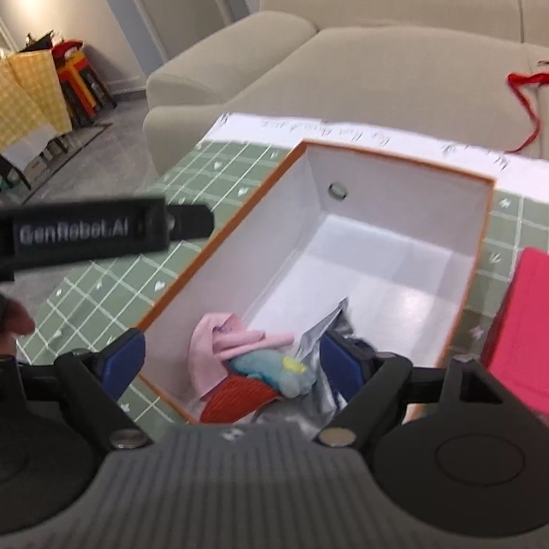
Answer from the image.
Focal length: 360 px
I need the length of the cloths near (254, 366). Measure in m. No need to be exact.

I'd say 0.06 meters.

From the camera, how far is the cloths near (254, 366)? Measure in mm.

That's 285 millimeters.

